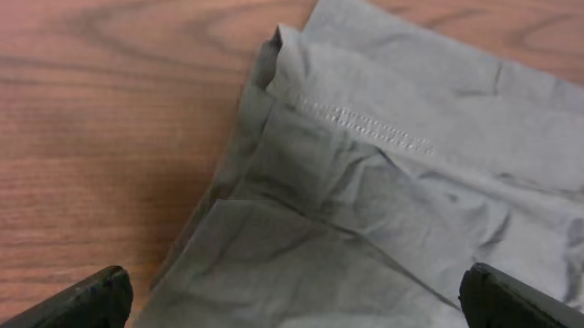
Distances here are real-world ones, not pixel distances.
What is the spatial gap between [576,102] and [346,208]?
27.0 centimetres

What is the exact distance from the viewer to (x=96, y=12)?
0.909 feet

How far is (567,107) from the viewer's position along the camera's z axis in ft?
1.07

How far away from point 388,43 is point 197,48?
0.17m

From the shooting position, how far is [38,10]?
269mm

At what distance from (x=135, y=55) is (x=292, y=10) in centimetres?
14.1

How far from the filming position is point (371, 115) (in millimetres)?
283

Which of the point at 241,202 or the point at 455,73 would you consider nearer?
the point at 241,202

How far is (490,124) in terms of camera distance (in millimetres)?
302

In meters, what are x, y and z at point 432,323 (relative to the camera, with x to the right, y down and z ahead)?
(0.091, 0.103, 0.225)

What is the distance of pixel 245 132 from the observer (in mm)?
257

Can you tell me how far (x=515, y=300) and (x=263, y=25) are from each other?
28.2 centimetres

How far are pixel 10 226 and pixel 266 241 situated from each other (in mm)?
151

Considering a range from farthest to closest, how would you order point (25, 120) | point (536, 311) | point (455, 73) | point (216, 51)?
point (455, 73), point (216, 51), point (25, 120), point (536, 311)

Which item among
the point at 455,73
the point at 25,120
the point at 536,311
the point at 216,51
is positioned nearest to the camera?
the point at 536,311

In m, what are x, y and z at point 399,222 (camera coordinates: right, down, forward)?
(0.077, 0.042, 0.249)

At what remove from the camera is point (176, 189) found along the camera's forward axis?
23.1cm

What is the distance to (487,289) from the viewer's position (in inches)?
3.26

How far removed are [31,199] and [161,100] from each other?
10.2cm

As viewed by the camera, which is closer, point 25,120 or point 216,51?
point 25,120

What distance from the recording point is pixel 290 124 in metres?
0.27

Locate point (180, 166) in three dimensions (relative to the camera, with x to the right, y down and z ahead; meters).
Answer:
(-0.075, 0.001, 0.238)

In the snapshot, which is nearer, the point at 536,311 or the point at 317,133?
the point at 536,311
